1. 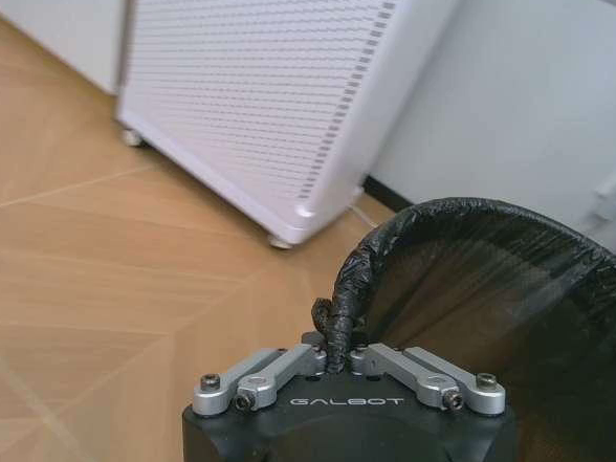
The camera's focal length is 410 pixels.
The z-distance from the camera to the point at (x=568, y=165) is 1000 millimeters.
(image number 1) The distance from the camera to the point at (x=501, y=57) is 995 millimeters.
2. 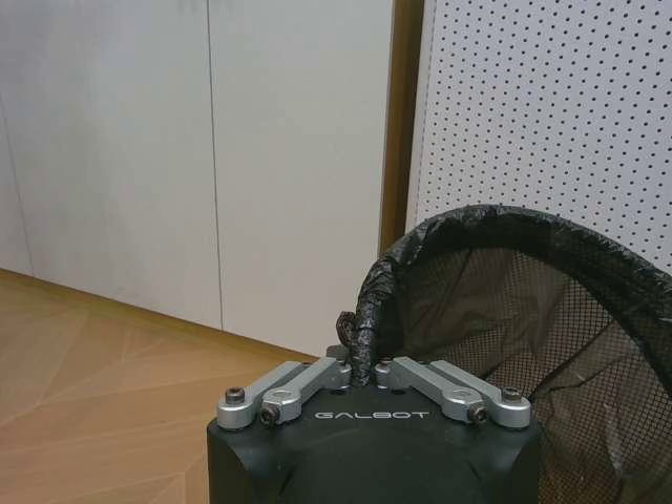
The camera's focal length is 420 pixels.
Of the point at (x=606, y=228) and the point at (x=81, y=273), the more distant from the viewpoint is the point at (x=81, y=273).
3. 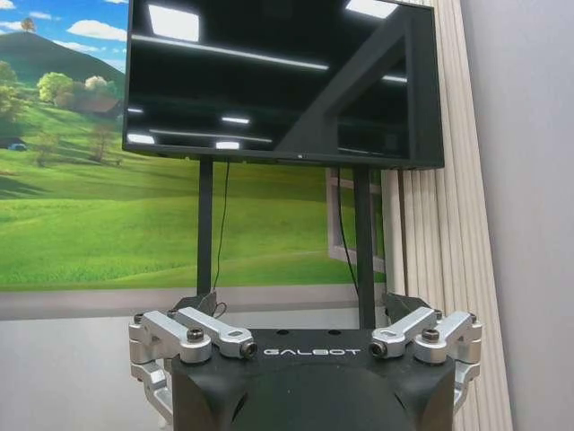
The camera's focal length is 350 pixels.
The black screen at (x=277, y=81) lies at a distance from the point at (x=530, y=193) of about 849 millimeters.
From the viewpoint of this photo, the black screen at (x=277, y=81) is 1008 millimeters away.
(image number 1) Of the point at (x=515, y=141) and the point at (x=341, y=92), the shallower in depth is the point at (x=341, y=92).
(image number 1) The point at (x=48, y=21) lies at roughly 993 millimeters from the camera.
